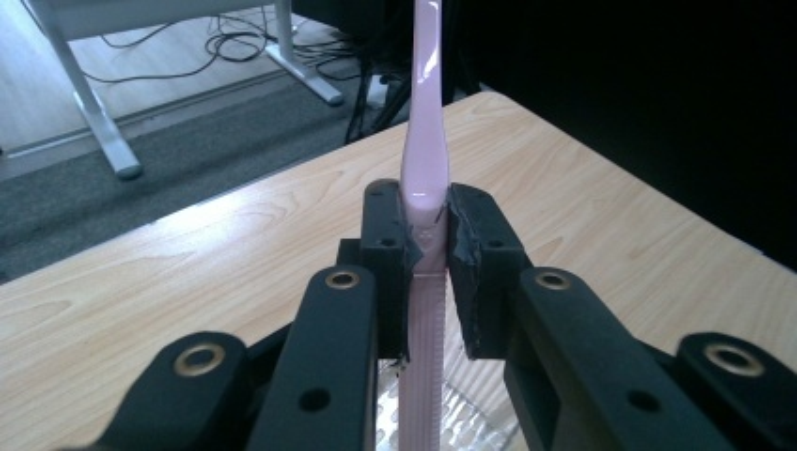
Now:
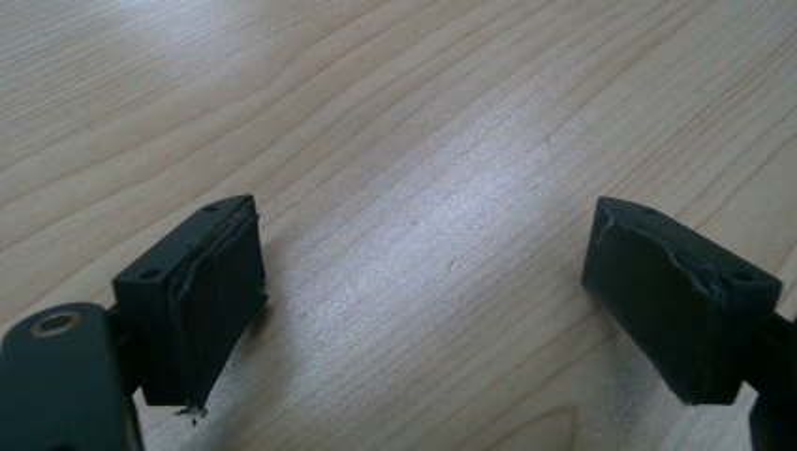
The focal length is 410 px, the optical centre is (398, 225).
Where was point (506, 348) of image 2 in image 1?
out of view
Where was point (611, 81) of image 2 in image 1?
out of view
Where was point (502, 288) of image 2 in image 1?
out of view
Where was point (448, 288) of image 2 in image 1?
out of view
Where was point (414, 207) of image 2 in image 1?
out of view
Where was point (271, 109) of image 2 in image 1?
out of view
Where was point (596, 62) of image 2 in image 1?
out of view
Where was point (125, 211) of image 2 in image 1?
out of view
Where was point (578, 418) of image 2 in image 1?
out of view
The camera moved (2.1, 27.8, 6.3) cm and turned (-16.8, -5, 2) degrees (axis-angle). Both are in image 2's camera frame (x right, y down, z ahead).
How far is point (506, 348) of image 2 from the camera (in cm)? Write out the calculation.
Same point in image 1: out of view, so can't triangulate
Depth ≈ 9.7 cm
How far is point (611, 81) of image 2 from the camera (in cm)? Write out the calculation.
Same point in image 1: out of view, so can't triangulate
Depth ≈ 13.1 cm
